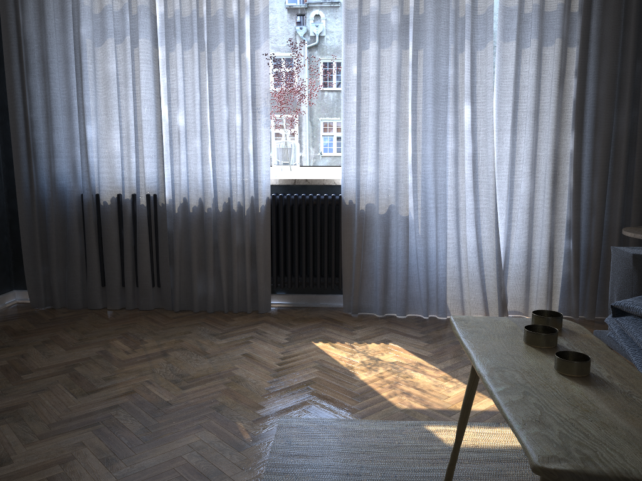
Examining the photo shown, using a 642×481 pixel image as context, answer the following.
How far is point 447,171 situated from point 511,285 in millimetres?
806

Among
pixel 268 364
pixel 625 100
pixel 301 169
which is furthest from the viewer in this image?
pixel 301 169

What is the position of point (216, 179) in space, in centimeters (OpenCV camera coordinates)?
(-63, -42, 336)

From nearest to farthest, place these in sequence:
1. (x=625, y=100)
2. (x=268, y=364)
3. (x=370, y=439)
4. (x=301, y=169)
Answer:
(x=370, y=439) → (x=268, y=364) → (x=625, y=100) → (x=301, y=169)

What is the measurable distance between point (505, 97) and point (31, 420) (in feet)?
9.41

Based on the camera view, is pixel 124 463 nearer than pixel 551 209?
Yes

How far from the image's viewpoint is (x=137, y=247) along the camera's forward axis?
3.47 m

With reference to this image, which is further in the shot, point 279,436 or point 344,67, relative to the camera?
point 344,67

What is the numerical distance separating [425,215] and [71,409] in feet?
7.01

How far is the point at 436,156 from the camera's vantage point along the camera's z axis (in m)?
3.26

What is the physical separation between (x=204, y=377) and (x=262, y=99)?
1.69 m

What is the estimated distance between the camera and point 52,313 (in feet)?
11.4

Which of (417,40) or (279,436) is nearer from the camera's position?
(279,436)

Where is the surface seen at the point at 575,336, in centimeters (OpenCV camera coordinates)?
(59, 20, 129)

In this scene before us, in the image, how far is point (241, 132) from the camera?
330cm

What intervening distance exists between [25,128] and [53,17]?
687 mm

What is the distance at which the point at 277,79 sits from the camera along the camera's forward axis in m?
3.67

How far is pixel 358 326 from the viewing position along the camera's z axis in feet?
10.5

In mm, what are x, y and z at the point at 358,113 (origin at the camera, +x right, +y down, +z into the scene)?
(218, -794, 3247)

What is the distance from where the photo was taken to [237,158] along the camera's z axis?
3.36m

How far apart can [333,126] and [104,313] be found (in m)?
1.90

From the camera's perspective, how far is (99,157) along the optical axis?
3413 millimetres

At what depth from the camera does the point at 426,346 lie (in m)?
2.87
